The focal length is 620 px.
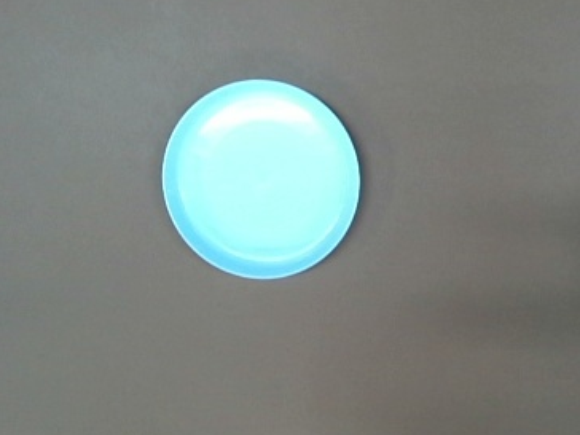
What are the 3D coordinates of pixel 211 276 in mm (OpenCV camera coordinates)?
(-76, 59, 626)

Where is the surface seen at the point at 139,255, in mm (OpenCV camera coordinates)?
(-145, 39, 634)

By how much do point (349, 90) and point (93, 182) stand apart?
10.38 inches

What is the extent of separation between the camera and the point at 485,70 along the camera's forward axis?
564 millimetres

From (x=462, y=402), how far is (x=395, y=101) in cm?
30.8

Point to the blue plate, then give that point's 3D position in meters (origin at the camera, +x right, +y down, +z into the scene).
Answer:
(260, 177), at (-0.026, -0.037, 0.603)

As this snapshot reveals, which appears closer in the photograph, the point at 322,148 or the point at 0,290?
the point at 322,148

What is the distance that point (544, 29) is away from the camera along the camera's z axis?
551mm

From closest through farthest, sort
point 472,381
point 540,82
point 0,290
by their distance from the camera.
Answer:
point 540,82, point 472,381, point 0,290

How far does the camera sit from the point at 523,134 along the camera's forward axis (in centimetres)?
56.5

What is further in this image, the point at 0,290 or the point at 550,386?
the point at 0,290

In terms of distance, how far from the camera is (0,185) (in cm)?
64.6

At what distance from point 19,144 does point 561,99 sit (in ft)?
1.703

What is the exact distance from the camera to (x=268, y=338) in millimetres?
625

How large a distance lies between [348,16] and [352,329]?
29.9 cm

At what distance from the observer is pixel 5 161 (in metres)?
0.643

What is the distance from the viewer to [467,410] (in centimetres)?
60.3

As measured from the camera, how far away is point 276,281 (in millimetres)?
617
